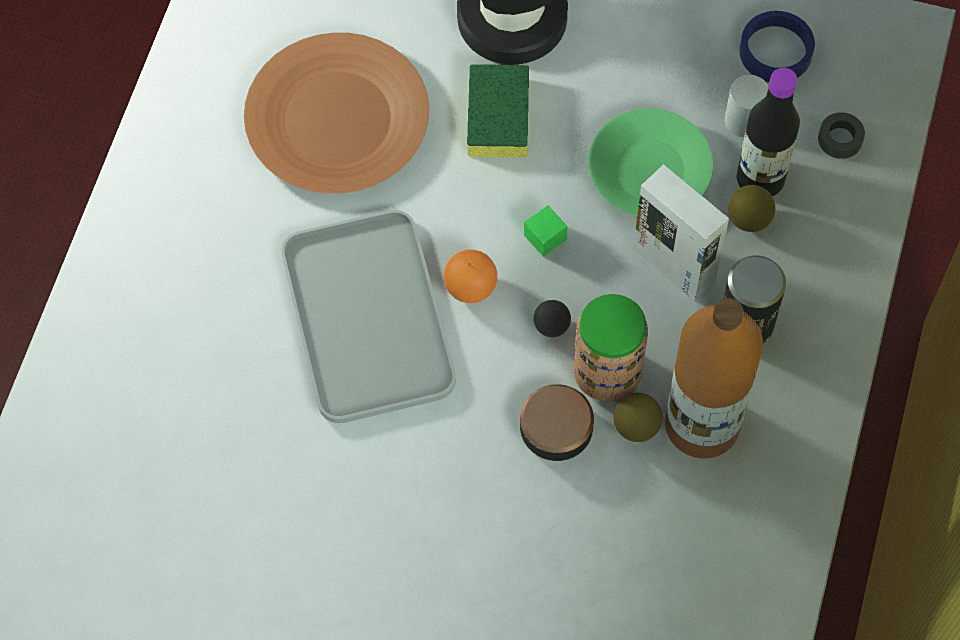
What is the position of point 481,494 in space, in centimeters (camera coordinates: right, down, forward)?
(0.2, 20.0, 238.5)

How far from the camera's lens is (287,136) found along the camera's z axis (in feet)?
8.46

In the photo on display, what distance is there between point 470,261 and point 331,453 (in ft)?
0.91

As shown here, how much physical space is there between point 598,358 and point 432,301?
0.26m

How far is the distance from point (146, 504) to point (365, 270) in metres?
0.38

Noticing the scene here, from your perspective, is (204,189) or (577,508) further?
(204,189)

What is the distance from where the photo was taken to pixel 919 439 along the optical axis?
9.917 feet

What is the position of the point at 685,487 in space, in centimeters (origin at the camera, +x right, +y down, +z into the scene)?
(23.6, 19.2, 238.6)

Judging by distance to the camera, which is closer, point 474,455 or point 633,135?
point 474,455

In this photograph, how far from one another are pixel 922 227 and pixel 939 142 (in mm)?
171

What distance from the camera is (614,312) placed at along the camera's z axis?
232.6cm

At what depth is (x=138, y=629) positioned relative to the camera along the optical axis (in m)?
2.32

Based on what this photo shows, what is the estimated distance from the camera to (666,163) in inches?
100.66

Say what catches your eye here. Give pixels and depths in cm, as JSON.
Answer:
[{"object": "bottle", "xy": [713, 379], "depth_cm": 219.0}]

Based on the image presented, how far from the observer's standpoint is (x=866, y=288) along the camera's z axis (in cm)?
248.8

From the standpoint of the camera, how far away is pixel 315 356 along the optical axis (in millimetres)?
2456

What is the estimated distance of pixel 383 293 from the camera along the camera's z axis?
97.99 inches
